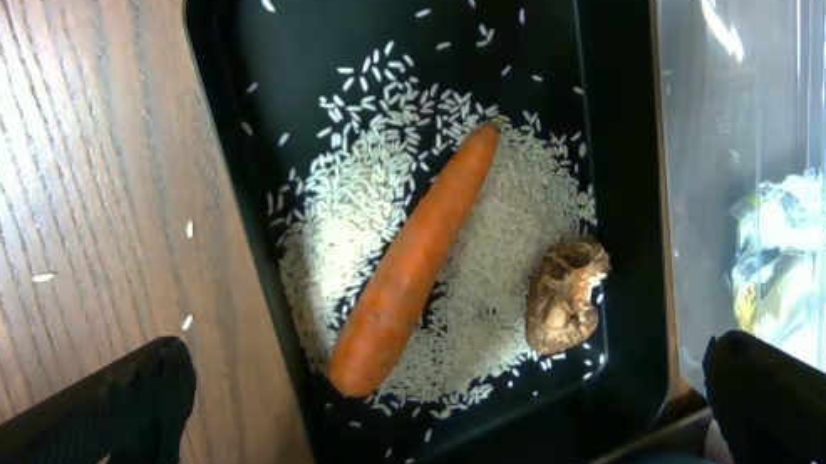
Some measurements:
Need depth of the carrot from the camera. Around 23.4cm
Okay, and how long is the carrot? Around 13.2cm
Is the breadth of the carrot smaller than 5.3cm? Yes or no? Yes
